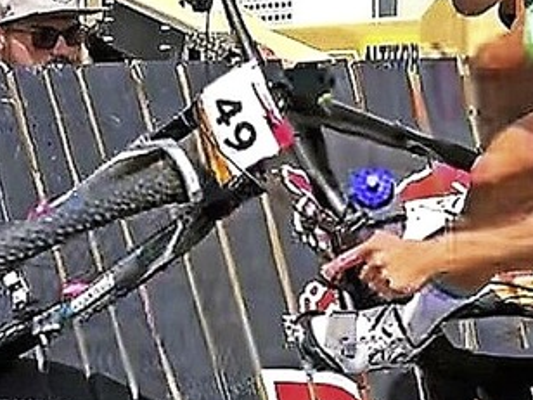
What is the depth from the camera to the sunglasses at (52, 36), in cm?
772.7
